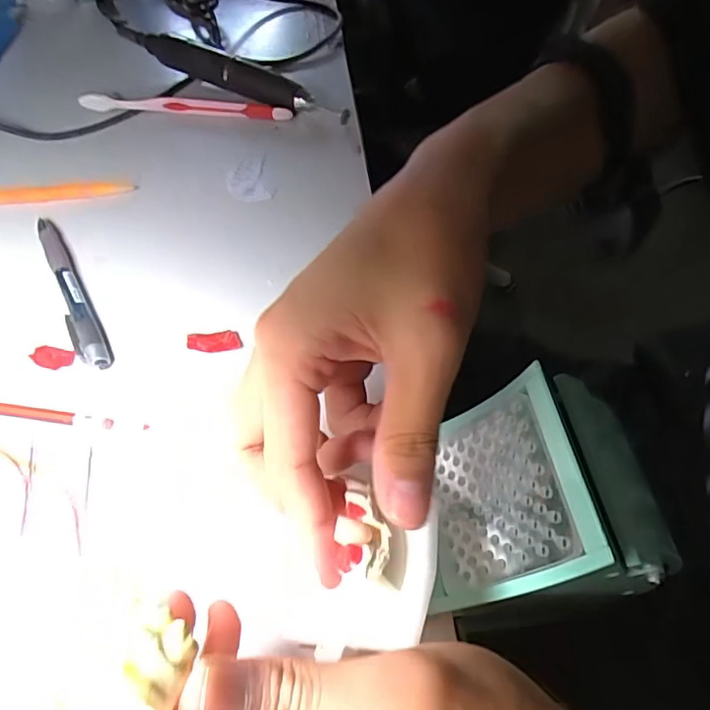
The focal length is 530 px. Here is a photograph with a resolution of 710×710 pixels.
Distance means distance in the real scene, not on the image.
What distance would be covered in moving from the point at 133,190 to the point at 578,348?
0.452m

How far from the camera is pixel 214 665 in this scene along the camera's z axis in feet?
0.419

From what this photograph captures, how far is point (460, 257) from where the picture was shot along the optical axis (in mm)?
174

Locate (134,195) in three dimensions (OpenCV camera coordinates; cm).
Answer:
(-15.5, -11.2, 37.4)

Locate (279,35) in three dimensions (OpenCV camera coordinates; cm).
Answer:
(-7.3, -30.7, 51.0)

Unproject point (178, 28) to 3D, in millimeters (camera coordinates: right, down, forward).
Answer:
(-180, -331, 540)

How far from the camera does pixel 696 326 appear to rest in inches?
19.24

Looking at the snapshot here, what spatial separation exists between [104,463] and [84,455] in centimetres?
1.1

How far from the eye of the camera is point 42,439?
0.876ft

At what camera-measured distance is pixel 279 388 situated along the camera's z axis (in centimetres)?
17.0

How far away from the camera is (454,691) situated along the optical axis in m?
0.137

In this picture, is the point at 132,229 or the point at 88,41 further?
the point at 88,41

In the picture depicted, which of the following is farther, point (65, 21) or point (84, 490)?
point (65, 21)

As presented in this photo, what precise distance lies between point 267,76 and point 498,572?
0.383 meters

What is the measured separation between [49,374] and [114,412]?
49 mm

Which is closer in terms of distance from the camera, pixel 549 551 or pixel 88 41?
pixel 549 551

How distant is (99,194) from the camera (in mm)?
372

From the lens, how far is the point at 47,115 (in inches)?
24.01

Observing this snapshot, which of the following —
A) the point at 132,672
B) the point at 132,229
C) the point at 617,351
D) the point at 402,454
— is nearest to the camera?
the point at 132,672

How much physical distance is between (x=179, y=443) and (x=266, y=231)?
0.538 ft

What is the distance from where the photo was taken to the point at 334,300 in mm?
169

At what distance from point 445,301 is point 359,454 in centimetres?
7.2

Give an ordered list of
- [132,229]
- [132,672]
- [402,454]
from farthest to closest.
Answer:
[132,229]
[402,454]
[132,672]
